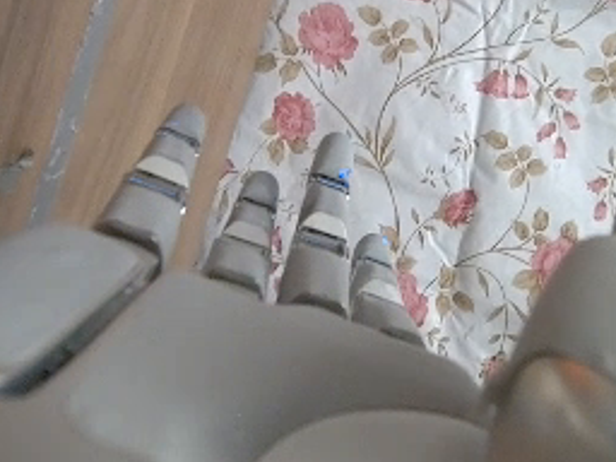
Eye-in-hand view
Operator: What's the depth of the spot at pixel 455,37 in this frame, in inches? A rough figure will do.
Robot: 21 in.
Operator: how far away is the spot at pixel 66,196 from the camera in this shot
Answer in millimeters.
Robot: 320 mm or so.
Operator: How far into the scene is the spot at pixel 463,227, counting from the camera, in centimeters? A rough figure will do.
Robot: Around 55 cm.
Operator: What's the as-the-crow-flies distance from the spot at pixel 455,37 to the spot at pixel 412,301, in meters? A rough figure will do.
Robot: Roughly 0.26 m.
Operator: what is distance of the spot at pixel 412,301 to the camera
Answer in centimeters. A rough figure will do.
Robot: The depth is 56 cm.
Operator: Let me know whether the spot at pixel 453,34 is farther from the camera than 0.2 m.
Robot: Yep.
